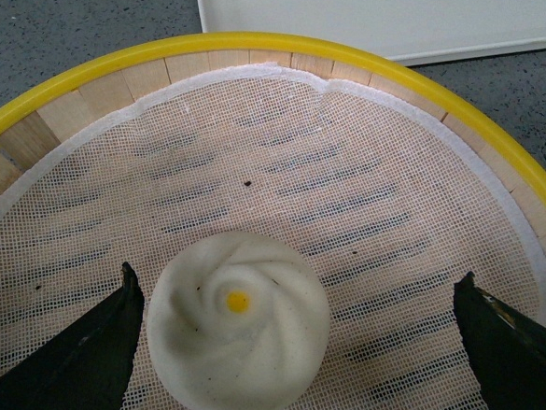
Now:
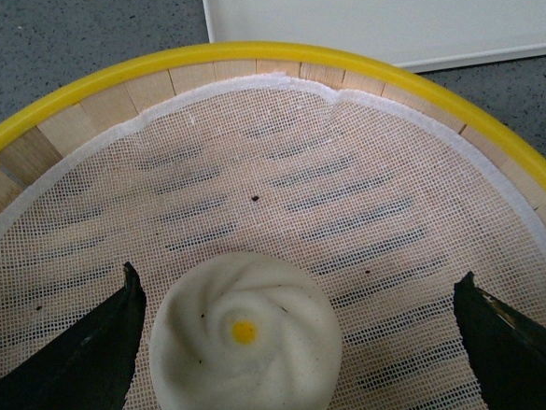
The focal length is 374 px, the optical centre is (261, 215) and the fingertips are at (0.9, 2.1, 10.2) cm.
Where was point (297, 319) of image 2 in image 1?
[287, 291]
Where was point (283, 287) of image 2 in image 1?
[274, 263]
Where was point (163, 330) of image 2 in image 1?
[161, 302]
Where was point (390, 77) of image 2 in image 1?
[376, 67]
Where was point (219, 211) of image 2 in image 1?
[213, 195]
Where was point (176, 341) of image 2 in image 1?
[173, 312]
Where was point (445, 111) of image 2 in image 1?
[428, 100]
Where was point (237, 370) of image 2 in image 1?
[231, 336]
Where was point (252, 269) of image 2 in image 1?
[245, 246]
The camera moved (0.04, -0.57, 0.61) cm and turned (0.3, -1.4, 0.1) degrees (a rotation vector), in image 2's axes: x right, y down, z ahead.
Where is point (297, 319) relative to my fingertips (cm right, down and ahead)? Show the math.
In image 1: (287, 291)
Lens distortion: small
With the camera's turn undone = (287, 291) rotated by (-0.3, 1.4, -0.1) degrees = (296, 293)
Shift in y = 293 - 319 = -26 px
Pixels from centre = 293 - 215 = 78 px
Depth = (focal length * move down - pixels from centre * move ahead) / shift = (374 * (-0.57) - 78 * 0.61) / (-26) = (-213.18 - 47.58) / (-26) = -260.76 / (-26) = 10.0 cm
Right of the camera = (x - centre x) * depth / focal length = (297 - 261) * 10.0 / 374 = 1.0 cm
Down from the camera = (y - centre y) * depth / focal length = (319 - 215) * 10.0 / 374 = 2.8 cm
Offset = (right, down, depth) - fingertips = (1.0, 2.8, 10.0) - (0.9, 2.1, 10.2) = (0.1, 0.7, -0.2) cm
Between the fingers? yes
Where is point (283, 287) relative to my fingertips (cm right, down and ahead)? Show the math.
In image 1: (274, 263)
Lens distortion: small
With the camera's turn undone = (274, 263) rotated by (-0.3, 1.4, -0.1) degrees = (283, 265)
Shift in y = 265 - 287 = -22 px
Pixels from centre = 265 - 215 = 50 px
Depth = (focal length * move down - pixels from centre * move ahead) / shift = (374 * (-0.57) - 50 * 0.61) / (-22) = (-213.18 - 30.5) / (-22) = -243.68 / (-22) = 11.1 cm
Right of the camera = (x - centre x) * depth / focal length = (283 - 261) * 11.1 / 374 = 0.7 cm
Down from the camera = (y - centre y) * depth / focal length = (287 - 215) * 11.1 / 374 = 2.1 cm
Offset = (right, down, depth) - fingertips = (0.7, 2.1, 11.1) - (0.9, 2.1, 10.2) = (-0.2, 0.0, 0.9) cm
Between the fingers? maybe
